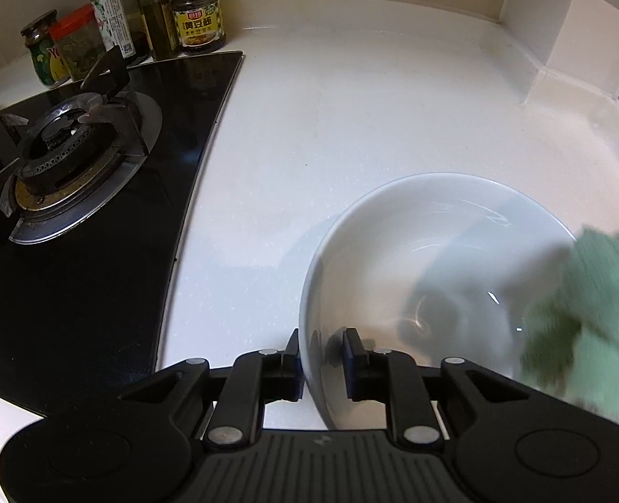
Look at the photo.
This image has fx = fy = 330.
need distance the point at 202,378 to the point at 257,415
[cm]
around 2.5 centimeters

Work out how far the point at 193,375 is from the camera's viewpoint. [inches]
around 3.3 inches

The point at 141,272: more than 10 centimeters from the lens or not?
yes

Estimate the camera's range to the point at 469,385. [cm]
around 7.4 centimeters

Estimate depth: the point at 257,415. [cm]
around 6.9 centimeters

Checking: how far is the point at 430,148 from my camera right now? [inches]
around 10.7 inches

